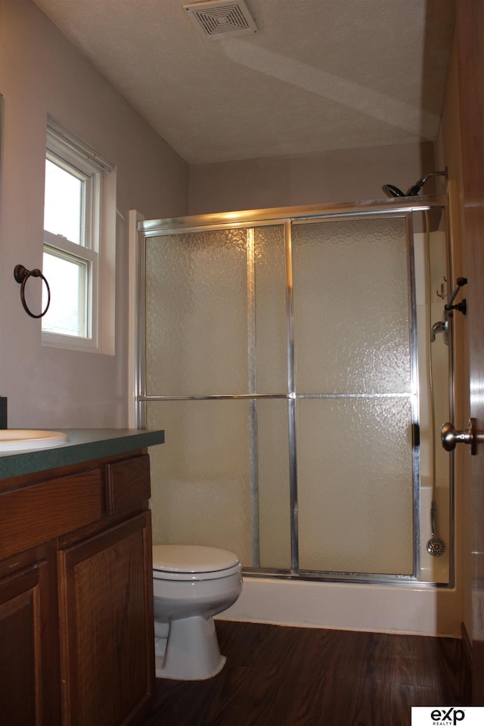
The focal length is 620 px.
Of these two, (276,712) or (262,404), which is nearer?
(276,712)

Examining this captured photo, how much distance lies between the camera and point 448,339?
8.69 ft

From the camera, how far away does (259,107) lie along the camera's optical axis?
3195mm

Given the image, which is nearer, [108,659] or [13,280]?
[108,659]

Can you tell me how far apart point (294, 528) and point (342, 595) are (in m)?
0.35

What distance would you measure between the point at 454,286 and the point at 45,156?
5.67 ft

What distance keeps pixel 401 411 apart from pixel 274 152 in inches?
76.2

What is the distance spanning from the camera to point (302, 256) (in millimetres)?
2867

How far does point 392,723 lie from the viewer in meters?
1.87

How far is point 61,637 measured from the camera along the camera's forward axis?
139 cm

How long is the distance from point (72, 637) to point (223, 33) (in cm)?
227

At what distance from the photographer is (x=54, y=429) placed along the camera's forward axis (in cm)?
213

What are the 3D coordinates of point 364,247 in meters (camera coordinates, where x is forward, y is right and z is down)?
(2.81, 0.56, -0.53)

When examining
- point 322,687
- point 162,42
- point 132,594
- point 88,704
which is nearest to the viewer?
point 88,704

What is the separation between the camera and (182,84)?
2934 mm

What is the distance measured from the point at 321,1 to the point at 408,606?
2.46m

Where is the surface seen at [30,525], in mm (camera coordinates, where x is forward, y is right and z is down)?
(1290, -443, 341)

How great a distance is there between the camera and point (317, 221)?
2855 mm

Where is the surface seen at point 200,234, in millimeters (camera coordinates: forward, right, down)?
(3029, -206, -630)

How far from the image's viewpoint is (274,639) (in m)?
2.55

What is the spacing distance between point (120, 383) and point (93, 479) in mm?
1397

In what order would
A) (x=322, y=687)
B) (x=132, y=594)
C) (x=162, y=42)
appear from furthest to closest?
(x=162, y=42) → (x=322, y=687) → (x=132, y=594)
